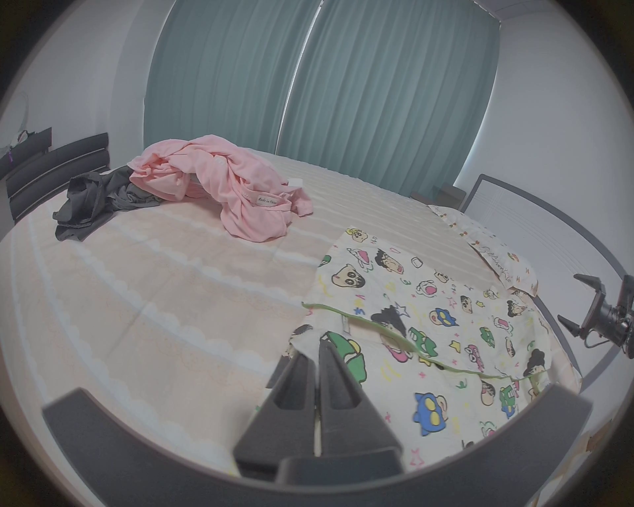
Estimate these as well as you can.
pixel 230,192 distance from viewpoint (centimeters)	24.0
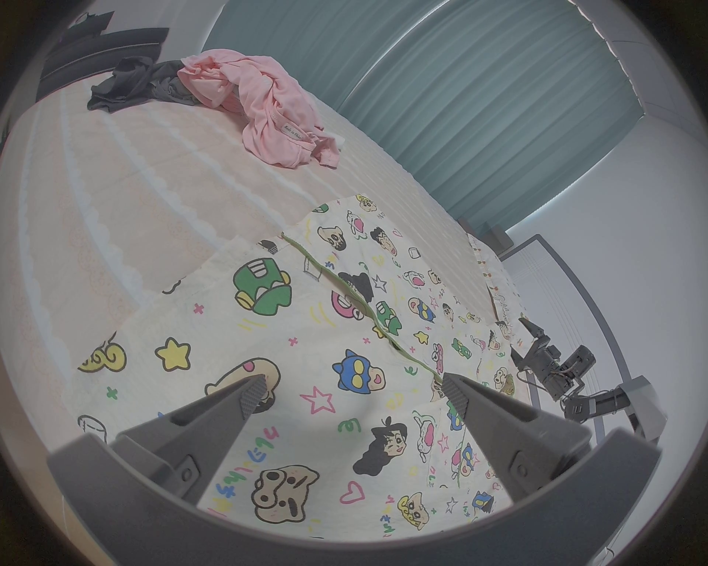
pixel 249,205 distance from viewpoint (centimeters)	19.2
